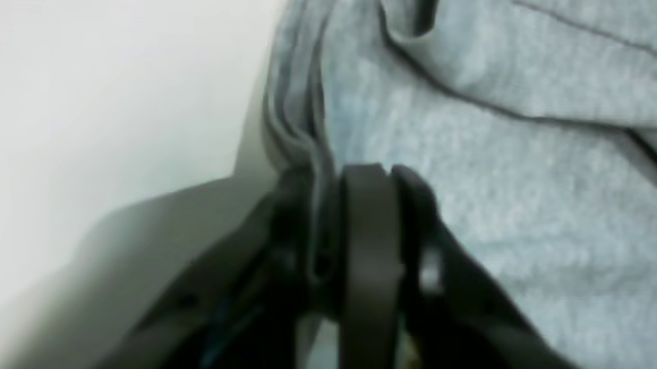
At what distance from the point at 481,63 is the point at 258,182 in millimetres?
70

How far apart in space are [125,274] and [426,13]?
0.104 meters

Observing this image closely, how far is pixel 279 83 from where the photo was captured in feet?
0.520

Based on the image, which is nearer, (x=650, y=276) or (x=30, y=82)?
(x=30, y=82)

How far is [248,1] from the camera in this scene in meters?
0.158

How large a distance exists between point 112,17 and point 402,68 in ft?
0.242

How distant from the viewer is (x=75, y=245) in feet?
0.438

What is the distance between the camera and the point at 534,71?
0.603 feet

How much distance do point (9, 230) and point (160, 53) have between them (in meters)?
0.051

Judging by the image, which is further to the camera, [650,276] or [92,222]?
[650,276]

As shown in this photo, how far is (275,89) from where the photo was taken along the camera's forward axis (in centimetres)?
15.7

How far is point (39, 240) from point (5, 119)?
25 mm

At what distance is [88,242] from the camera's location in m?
0.135

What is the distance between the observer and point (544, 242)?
0.181m

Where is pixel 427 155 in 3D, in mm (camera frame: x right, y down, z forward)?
(27, -8, 169)

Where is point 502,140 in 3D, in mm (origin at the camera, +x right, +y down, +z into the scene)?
(52, -13, 183)

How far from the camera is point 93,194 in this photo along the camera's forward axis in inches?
5.36

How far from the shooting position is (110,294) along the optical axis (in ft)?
0.448

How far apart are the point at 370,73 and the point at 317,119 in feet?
0.070

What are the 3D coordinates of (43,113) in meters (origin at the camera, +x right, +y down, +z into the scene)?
(-0.059, -0.014, 0.132)
